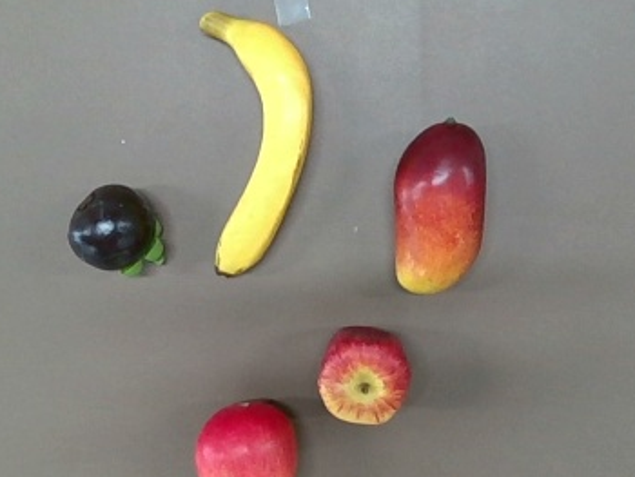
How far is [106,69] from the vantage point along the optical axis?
1.729 feet

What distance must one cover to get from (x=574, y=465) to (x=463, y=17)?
0.351m

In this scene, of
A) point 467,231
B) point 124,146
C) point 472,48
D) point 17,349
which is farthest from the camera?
point 17,349

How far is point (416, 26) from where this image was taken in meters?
0.503

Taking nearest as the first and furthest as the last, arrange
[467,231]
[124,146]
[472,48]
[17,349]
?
[467,231]
[472,48]
[124,146]
[17,349]

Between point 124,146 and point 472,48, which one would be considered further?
point 124,146

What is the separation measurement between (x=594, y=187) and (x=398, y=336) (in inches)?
7.14

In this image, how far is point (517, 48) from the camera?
500mm

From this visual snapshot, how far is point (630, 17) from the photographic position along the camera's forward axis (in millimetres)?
490

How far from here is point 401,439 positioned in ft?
1.817

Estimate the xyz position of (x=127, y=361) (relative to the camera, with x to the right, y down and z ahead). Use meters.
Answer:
(-0.152, 0.099, 0.563)

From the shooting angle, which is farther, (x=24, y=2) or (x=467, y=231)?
(x=24, y=2)

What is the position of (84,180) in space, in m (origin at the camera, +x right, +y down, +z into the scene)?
(-0.179, -0.045, 0.542)

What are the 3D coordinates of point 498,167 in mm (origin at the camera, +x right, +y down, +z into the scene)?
(132, -52, 514)

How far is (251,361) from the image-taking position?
554 millimetres

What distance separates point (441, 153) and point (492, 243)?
9.5 cm

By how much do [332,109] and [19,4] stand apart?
0.247 meters

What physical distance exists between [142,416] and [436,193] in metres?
0.301

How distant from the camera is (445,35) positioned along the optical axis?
1.648ft

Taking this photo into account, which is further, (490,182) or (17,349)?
(17,349)

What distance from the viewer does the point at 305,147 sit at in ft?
1.657

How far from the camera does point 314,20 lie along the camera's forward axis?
20.02 inches

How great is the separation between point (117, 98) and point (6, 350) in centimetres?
22.6
